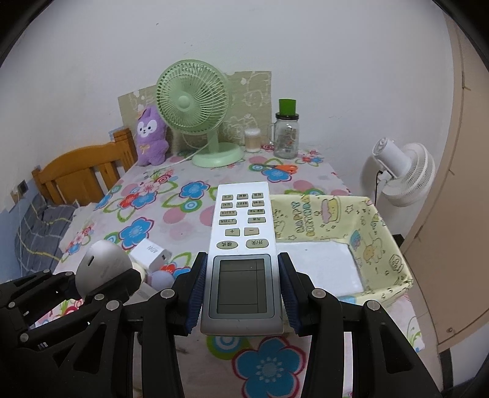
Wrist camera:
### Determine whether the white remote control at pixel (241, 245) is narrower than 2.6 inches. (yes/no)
yes

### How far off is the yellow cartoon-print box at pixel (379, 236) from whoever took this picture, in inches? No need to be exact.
8

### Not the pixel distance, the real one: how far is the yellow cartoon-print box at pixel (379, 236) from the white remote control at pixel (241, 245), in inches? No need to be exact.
8

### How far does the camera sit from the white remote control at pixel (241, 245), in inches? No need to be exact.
5

